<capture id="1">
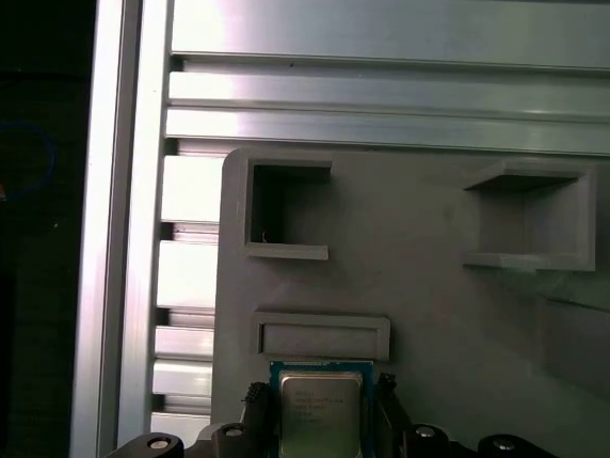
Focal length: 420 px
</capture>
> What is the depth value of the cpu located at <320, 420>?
approx. 14 centimetres
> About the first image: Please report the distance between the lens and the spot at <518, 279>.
approx. 19 centimetres
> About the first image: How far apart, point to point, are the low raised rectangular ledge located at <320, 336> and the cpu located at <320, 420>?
approx. 4 centimetres
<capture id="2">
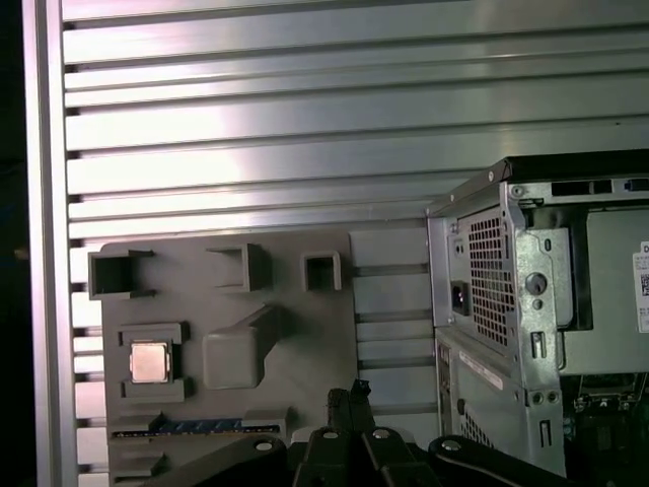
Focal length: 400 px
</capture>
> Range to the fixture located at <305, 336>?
approx. 34 centimetres
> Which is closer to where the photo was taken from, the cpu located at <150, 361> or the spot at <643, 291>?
the spot at <643, 291>
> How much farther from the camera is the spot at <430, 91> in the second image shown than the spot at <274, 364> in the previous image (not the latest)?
20 centimetres
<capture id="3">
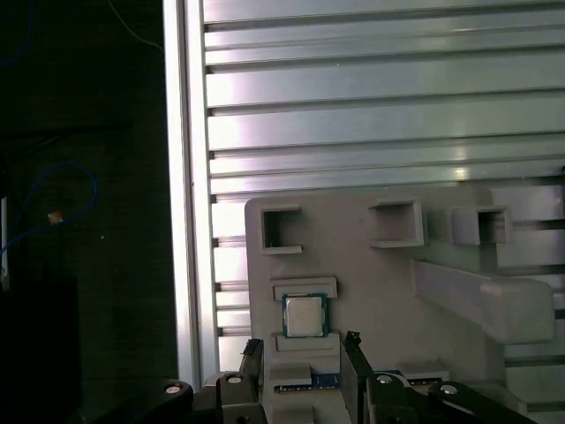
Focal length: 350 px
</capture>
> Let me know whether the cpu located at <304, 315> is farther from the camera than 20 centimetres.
yes
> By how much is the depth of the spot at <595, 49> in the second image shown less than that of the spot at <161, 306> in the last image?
84 centimetres
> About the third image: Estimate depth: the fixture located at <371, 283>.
approx. 31 centimetres
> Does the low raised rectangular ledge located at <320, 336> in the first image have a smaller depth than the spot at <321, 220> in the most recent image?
yes
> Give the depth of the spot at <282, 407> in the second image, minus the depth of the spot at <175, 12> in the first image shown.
14 centimetres
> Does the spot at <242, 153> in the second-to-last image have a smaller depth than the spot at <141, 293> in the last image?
yes
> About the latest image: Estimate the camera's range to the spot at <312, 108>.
approx. 32 centimetres
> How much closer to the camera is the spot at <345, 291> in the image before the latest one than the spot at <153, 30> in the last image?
87 centimetres
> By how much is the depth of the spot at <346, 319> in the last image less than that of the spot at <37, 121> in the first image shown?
77 centimetres
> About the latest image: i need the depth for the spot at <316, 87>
approx. 32 centimetres
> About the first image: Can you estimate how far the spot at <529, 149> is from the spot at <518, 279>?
approx. 6 centimetres
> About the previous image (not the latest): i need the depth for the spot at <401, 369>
approx. 35 centimetres
